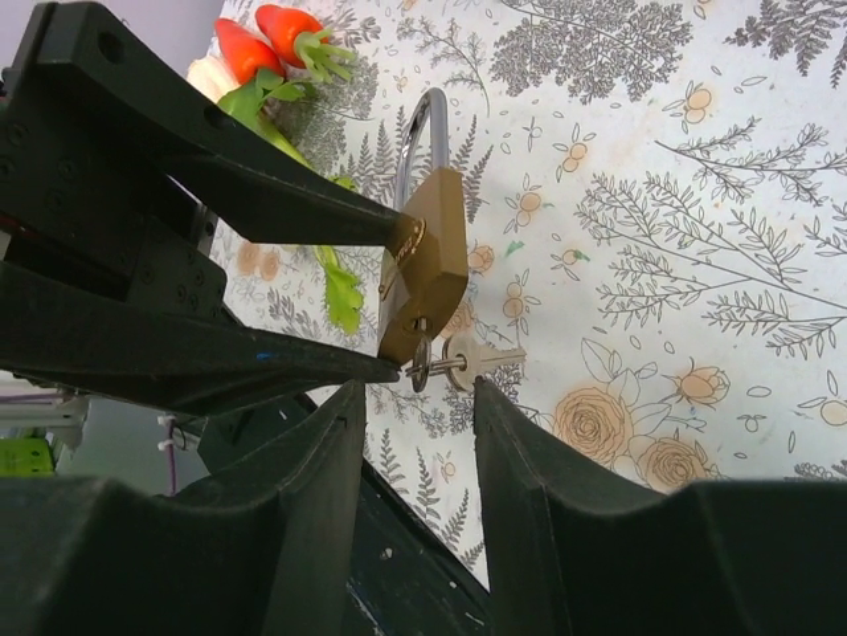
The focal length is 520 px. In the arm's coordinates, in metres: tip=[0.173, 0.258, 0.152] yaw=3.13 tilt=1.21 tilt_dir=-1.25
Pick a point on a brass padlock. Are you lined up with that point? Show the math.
Brass padlock: pixel (425, 259)
Going straight down, the gripper lands at: (608, 408)
Offset right in the image ≈ 0.001 m
Offset up in the image ≈ 0.040 m
Image right, in the arm's axes = (cos(yaw), sin(yaw)) = (cos(3.13), sin(3.13)) = (-1.000, 0.012)
Image up, in the arm's axes = (-sin(yaw), cos(yaw)) = (-0.012, -1.000)
Move = offset right × image right + offset up × image up = 0.001 × (-1.000, 0.012) + 0.040 × (-0.012, -1.000) = (-0.001, -0.040) m
Goal = tip + move = (0.173, 0.258) + (-0.001, -0.040) = (0.172, 0.218) m
Distance to move = √((-0.001)² + (-0.040)²) = 0.040 m
Lined up (within 0.02 m)? 0.040 ≥ 0.02, so no
